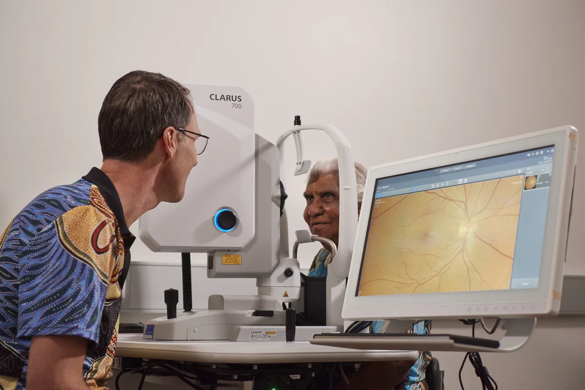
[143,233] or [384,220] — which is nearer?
[384,220]

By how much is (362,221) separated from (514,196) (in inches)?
13.7

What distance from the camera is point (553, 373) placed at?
296 cm

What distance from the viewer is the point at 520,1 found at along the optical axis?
3176 millimetres

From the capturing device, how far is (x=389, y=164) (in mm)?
1233

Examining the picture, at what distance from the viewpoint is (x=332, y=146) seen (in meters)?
2.69

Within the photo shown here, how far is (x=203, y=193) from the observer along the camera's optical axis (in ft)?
4.94

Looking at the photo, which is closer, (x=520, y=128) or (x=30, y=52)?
(x=30, y=52)

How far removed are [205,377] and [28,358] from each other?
50 cm

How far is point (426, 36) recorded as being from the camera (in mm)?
2984

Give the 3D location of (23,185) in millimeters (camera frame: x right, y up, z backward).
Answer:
(-1037, 35, -2148)

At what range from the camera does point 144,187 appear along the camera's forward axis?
4.01ft

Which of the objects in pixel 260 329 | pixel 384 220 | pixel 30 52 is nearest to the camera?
pixel 384 220

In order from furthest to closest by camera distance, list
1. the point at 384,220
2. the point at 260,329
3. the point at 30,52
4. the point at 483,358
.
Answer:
the point at 483,358
the point at 30,52
the point at 260,329
the point at 384,220

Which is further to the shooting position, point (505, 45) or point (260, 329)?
point (505, 45)

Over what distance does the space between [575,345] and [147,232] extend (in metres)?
2.54

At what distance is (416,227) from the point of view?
3.70 feet

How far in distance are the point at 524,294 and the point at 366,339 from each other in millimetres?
275

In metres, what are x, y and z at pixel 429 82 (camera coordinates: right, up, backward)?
(0.72, 0.60, -2.95)

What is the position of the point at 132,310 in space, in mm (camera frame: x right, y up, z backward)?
(-634, -458, -2205)

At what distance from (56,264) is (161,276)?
1375mm

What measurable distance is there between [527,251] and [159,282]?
164cm

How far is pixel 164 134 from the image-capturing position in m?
1.24
